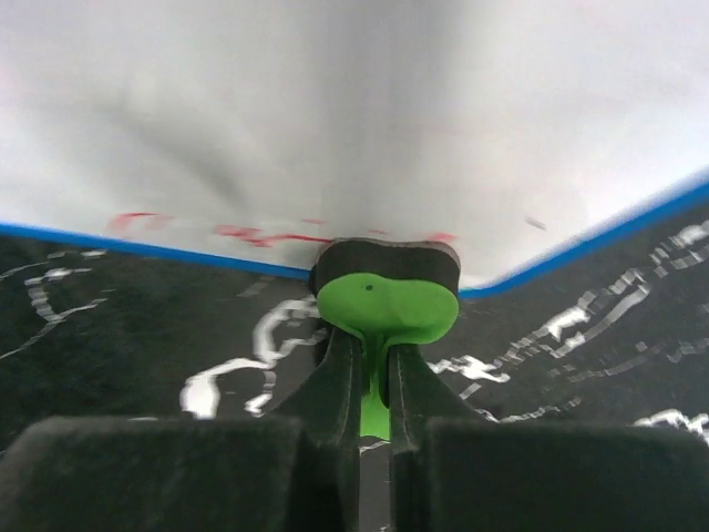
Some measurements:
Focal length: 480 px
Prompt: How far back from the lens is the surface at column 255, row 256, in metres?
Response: 0.151 metres

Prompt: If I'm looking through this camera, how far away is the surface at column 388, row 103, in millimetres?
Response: 127 millimetres

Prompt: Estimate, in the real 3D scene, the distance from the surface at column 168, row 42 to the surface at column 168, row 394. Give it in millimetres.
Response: 117 millimetres

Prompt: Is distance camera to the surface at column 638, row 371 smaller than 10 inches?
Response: yes

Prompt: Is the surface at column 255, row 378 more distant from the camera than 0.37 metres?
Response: no

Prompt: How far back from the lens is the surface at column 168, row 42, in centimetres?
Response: 11.7 centimetres

